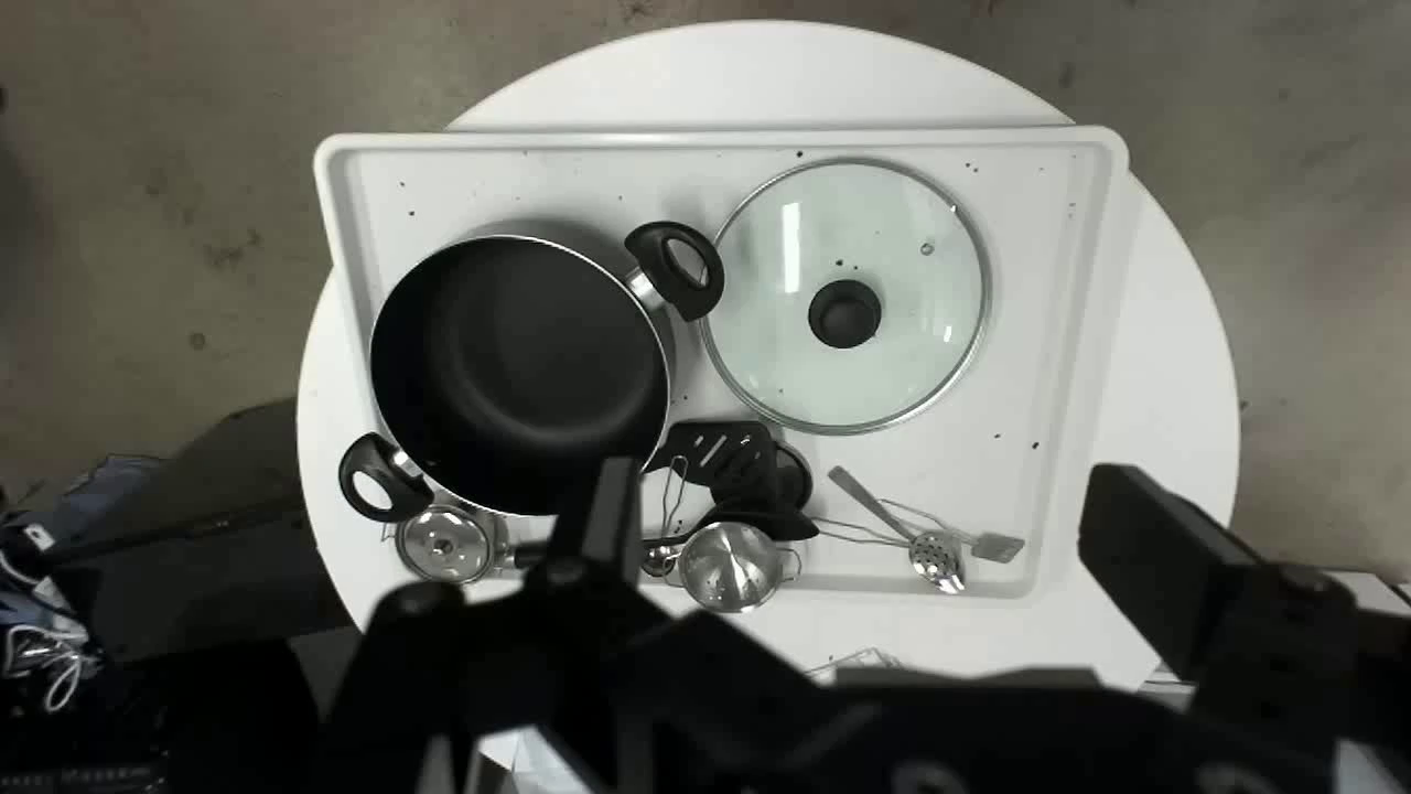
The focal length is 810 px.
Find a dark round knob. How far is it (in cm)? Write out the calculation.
Location: (844, 310)
Opposite edges: (808, 314), (880, 314)
Apparent size = 880 - 808 = 72 px
Actual size ≈ 6.1 cm
Depth = focal length × actual size / apparent size = 810 × 6.1 / 72 = 68.6 cm
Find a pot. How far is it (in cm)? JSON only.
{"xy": [521, 360], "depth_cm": 76.4}
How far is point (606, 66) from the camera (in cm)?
64.0
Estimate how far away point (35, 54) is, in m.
1.348
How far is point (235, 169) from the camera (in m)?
1.405
